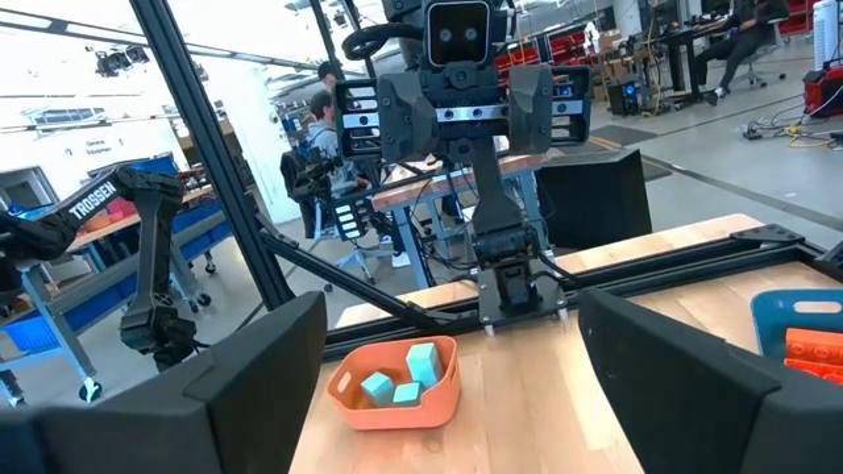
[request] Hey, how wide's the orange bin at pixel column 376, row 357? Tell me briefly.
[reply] I'd estimate 4.2 inches.
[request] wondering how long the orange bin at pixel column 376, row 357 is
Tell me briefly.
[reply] It's about 6.2 inches long.
